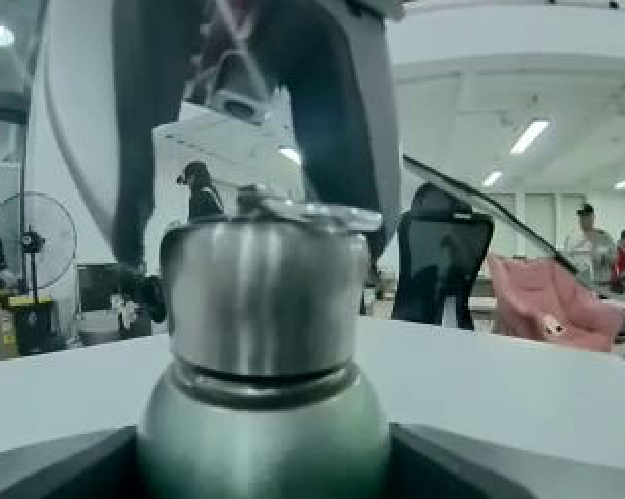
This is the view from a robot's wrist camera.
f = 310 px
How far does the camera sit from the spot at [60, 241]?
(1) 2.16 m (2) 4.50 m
1
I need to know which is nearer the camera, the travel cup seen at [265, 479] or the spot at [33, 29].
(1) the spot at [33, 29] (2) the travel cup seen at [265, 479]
2
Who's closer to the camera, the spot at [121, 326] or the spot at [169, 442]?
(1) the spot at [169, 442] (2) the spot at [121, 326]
1
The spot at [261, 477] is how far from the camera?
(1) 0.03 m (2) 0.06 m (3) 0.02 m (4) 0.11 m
2
